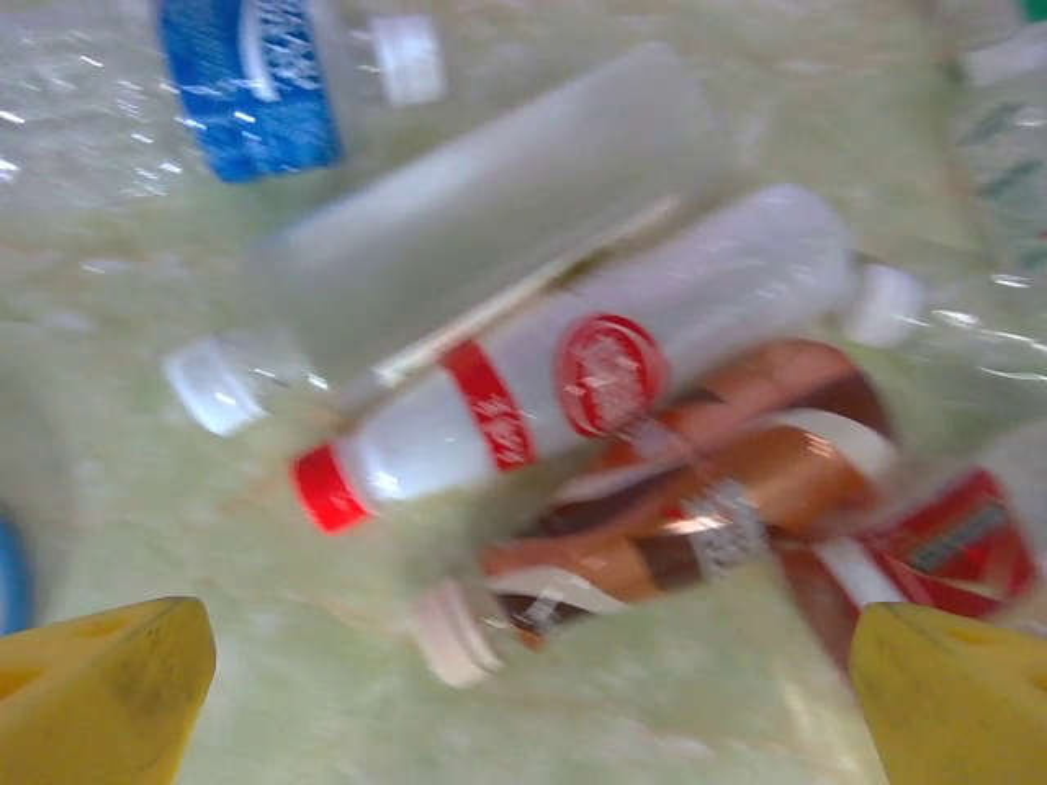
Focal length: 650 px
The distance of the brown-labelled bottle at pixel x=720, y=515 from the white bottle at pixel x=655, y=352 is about 5.5 cm.
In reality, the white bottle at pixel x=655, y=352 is 4.9 cm wide.
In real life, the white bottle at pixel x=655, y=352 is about 20.5 cm long.
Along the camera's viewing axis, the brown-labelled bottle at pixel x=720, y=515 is 19.3 cm out.
